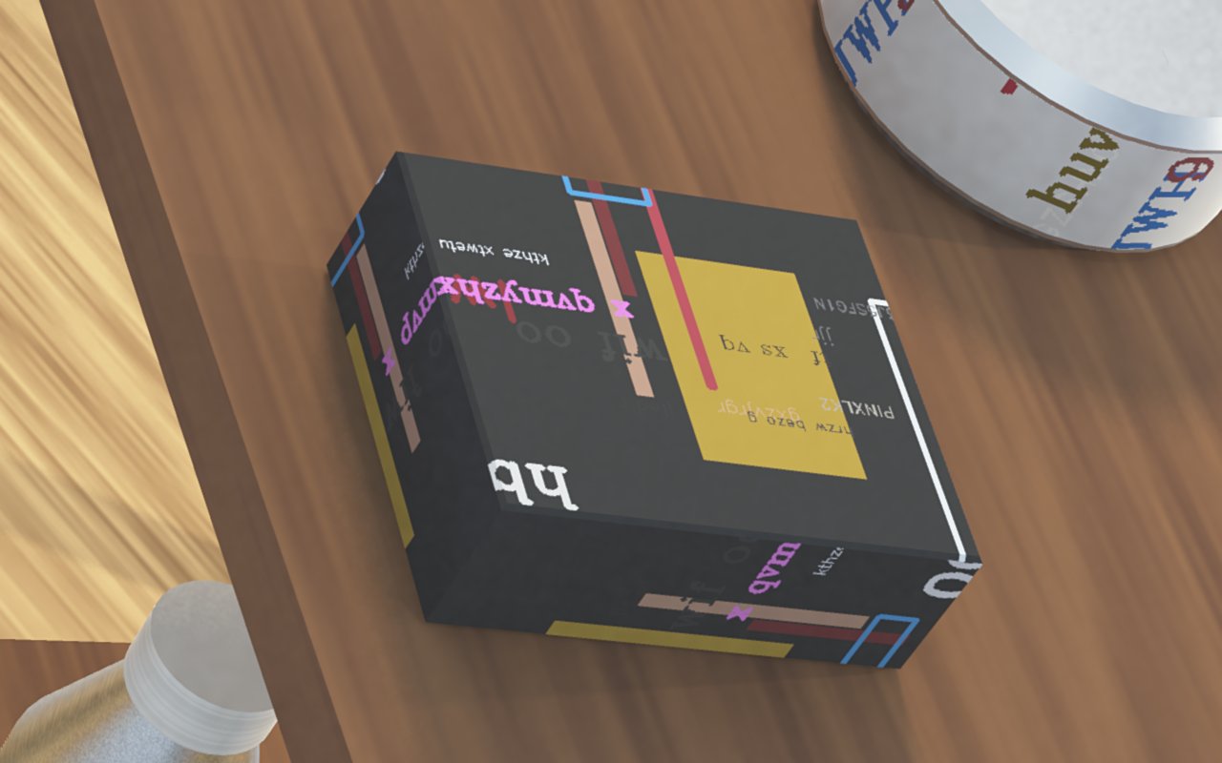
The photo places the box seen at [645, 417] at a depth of 0.746 meters.
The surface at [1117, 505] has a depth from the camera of 0.831 meters.
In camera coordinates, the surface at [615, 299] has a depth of 0.761 meters.
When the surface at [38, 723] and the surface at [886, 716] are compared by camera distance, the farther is the surface at [38, 723].
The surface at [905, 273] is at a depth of 0.847 meters.
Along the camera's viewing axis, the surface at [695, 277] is 0.774 meters out.
